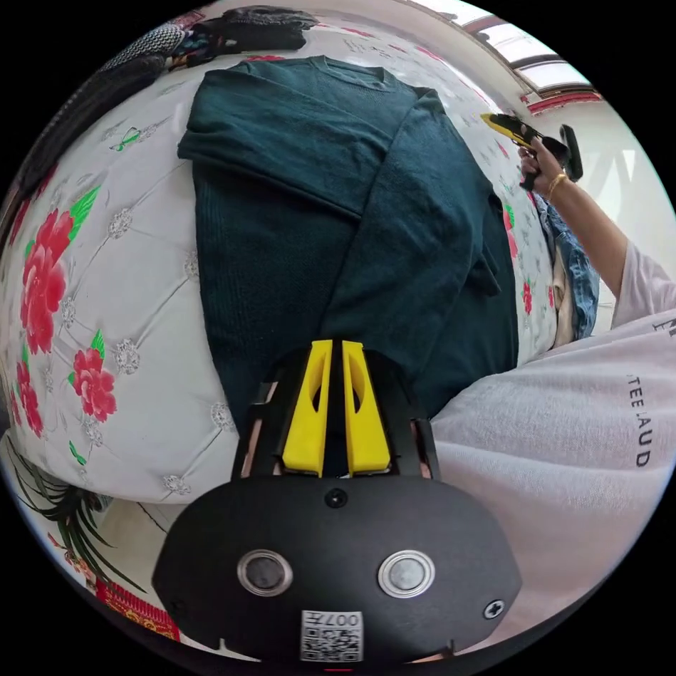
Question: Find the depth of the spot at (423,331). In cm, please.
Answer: 18.6 centimetres from the camera.

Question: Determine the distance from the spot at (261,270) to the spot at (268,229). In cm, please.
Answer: Close to 3.5 centimetres.

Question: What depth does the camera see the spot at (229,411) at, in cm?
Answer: It's roughly 14.4 centimetres from the lens.

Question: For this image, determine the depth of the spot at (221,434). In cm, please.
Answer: Around 14.0 centimetres.

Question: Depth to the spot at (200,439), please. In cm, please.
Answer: Depth: 13.4 centimetres.

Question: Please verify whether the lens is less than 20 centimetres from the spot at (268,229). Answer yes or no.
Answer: yes

